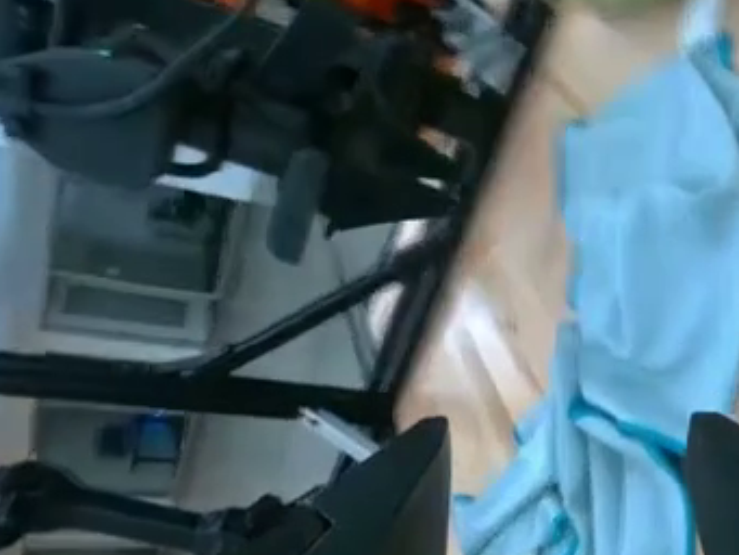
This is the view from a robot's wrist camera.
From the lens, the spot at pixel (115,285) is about 5441 mm away.
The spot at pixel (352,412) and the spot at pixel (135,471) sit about 4900 mm from each other.
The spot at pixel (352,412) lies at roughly 825 mm from the camera.
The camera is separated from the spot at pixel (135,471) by 5279 mm.
